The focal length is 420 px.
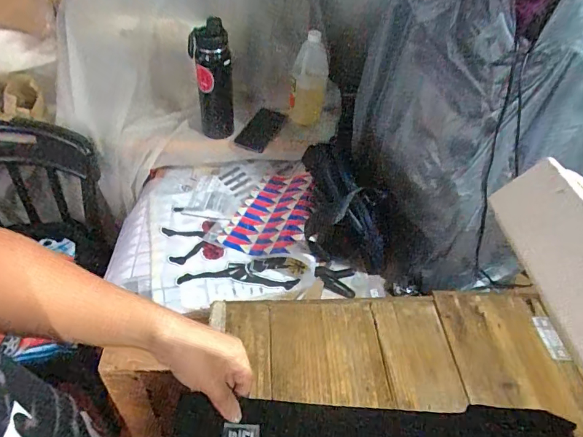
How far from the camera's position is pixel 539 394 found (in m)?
0.677

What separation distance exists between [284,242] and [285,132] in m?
0.374

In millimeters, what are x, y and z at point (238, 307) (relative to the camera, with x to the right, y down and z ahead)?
(-99, 164, 773)

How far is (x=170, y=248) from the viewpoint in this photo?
0.948 metres

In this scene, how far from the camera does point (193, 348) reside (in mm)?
425

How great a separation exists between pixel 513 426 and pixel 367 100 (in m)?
0.674

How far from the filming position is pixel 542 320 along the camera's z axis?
31.40 inches

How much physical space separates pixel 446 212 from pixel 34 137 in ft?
3.076

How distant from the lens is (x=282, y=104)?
1.155m

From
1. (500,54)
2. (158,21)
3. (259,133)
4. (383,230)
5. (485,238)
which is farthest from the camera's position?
(259,133)

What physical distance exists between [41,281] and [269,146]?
0.777m

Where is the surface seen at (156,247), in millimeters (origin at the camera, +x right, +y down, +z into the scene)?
(-307, 65, 949)

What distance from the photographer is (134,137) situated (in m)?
1.054

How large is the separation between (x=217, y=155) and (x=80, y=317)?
74.5 centimetres

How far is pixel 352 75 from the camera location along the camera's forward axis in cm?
120.6

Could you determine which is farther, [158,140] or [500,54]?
[158,140]

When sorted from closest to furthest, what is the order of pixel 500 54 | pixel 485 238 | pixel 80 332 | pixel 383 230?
pixel 80 332 < pixel 500 54 < pixel 485 238 < pixel 383 230

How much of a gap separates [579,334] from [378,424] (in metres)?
0.345

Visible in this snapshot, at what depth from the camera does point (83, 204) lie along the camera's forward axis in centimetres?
111.1

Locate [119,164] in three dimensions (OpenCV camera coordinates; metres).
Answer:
(-0.435, -0.138, 1.055)

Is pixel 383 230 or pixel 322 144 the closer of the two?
pixel 383 230

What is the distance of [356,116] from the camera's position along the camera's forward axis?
3.244 ft

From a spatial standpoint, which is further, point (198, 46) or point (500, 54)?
point (198, 46)
